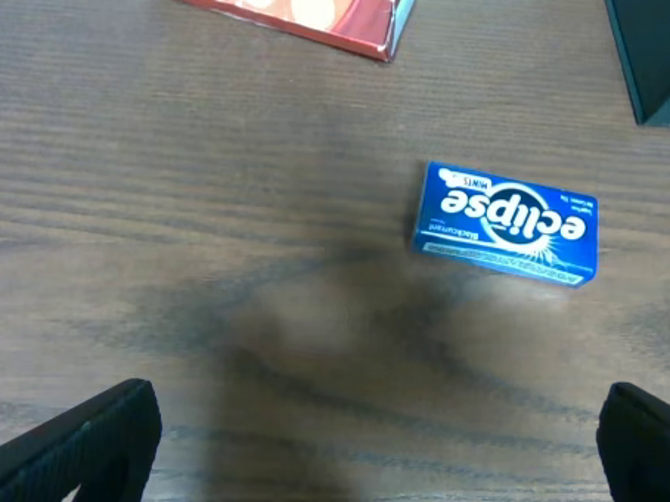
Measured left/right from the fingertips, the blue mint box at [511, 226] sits 6 cm to the right.
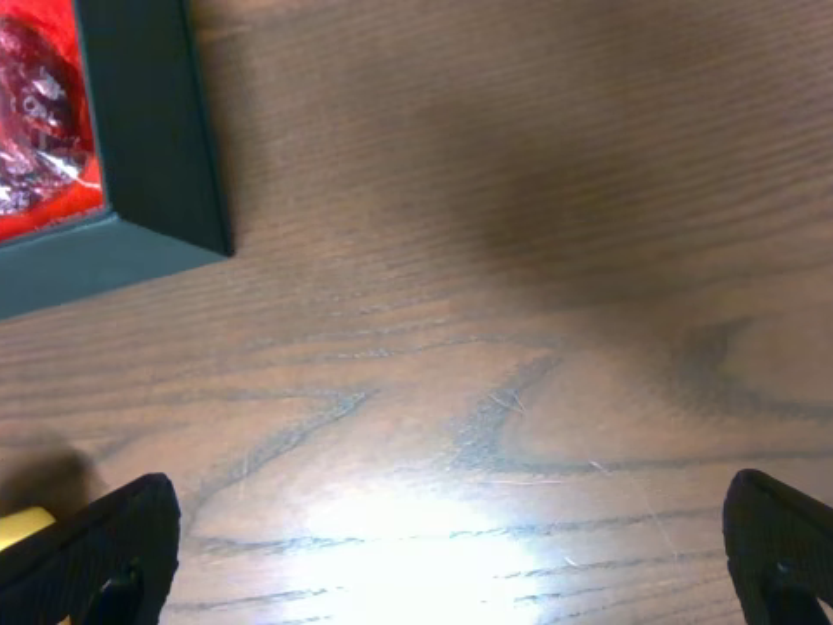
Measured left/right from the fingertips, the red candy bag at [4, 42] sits 18 cm to the left.
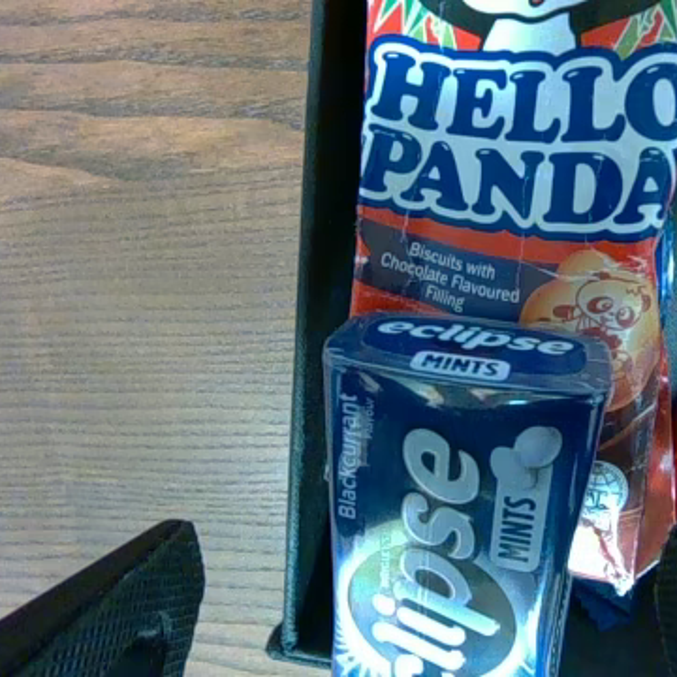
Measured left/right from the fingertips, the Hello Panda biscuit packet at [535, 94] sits 2 cm to the right.
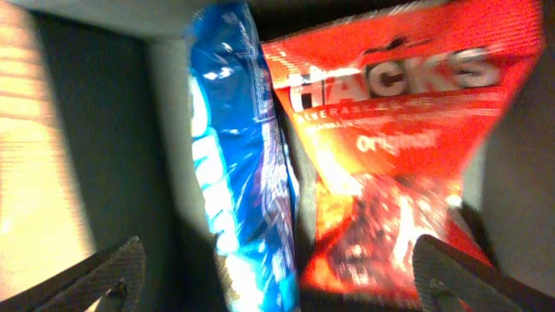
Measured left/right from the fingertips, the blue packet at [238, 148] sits 2 cm to the left.
